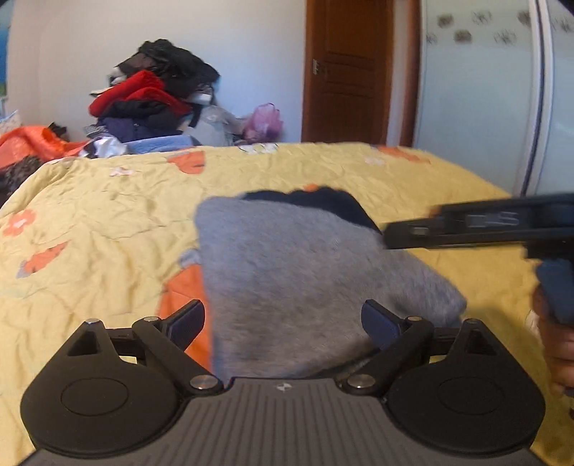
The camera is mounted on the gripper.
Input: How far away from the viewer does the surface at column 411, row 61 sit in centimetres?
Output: It's about 112 centimetres away.
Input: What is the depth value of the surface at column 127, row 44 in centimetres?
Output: It's 158 centimetres away.
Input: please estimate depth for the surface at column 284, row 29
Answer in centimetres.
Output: Maybe 182 centimetres.
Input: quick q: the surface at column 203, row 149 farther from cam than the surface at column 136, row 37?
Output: nope
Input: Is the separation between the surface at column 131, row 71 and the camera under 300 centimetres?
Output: yep
